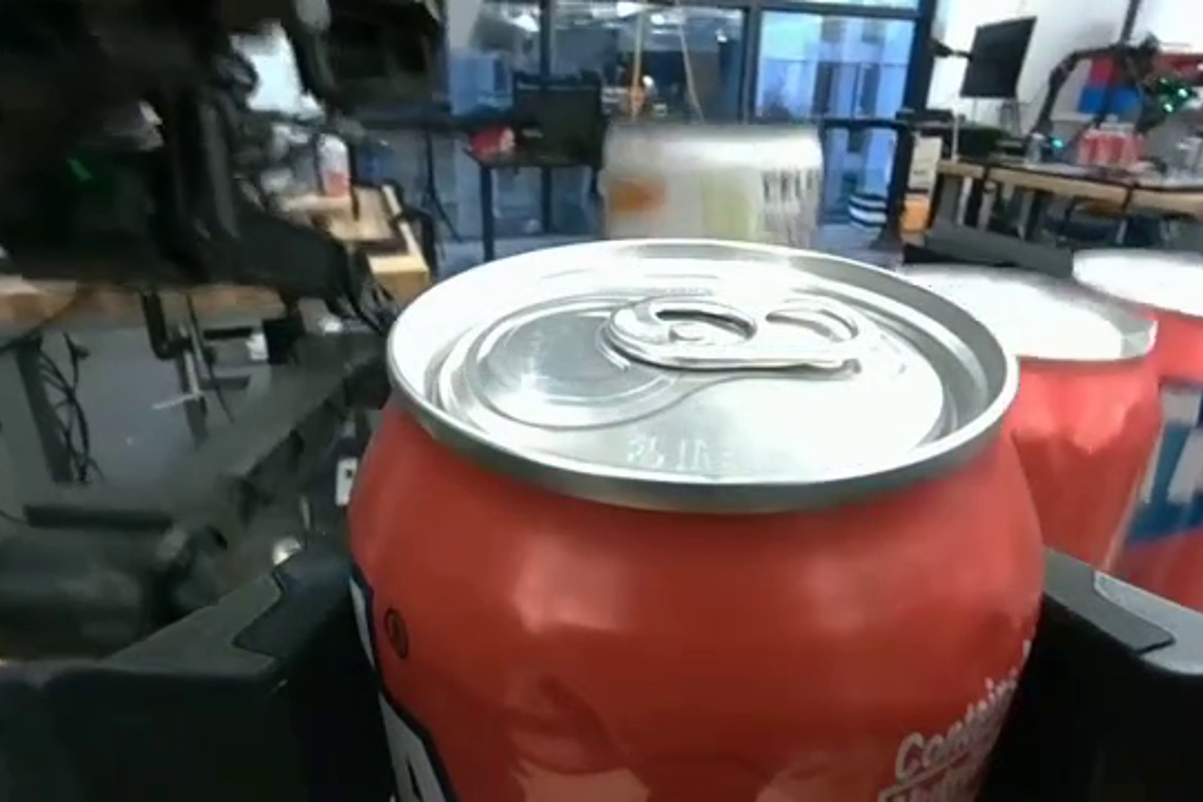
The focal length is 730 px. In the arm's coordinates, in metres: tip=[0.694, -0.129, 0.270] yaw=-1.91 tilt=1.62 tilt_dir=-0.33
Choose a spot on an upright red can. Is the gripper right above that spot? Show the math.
Upright red can: at (702, 555)
Spot straight below the gripper: (677, 515)
Gap right in the image ≈ -0.003 m
Gap up in the image ≈ -0.048 m
Image right, in the arm's axes = (cos(yaw), sin(yaw)) = (cos(-1.91), sin(-1.91)) = (-0.333, -0.943)
Image up, in the arm's axes = (-sin(yaw), cos(yaw)) = (0.943, -0.333)
Move = gap right · image right + gap up · image up = -0.003 · (-0.333, -0.943) + (-0.048) · (0.943, -0.333) = (-0.044, 0.019) m
Target = tip + move = (0.694, -0.129) + (-0.044, 0.019) = (0.650, -0.110) m
Length of the move = √((-0.044)² + 0.019²) = 0.048 m
Lined up (within 0.02 m)? 0.048 ≥ 0.02, so no
